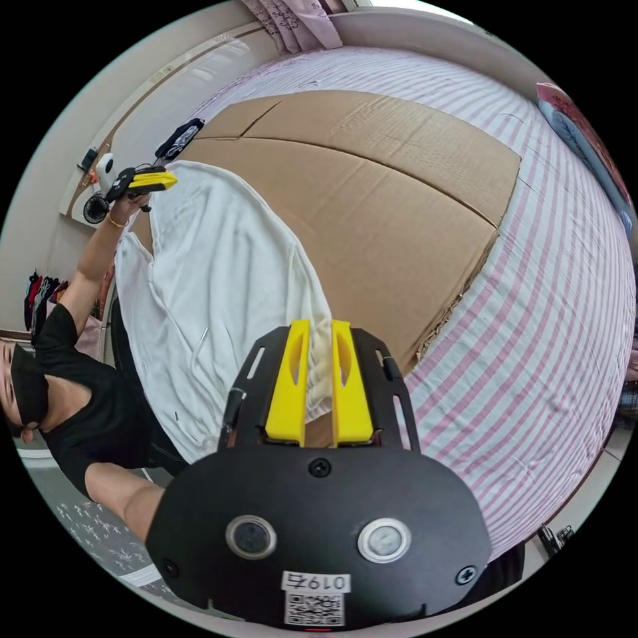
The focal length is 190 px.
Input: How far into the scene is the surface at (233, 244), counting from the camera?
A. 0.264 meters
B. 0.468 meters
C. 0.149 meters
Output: A.
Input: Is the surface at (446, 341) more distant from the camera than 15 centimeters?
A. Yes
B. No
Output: A.
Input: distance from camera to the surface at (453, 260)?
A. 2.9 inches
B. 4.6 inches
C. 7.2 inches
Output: C.
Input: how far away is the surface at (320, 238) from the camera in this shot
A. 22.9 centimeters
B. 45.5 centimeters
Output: A.
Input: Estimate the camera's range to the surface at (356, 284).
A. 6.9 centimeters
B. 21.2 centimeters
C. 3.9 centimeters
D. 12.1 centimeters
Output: B.
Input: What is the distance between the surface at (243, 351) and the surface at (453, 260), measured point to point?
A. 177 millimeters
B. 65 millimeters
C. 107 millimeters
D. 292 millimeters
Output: D.
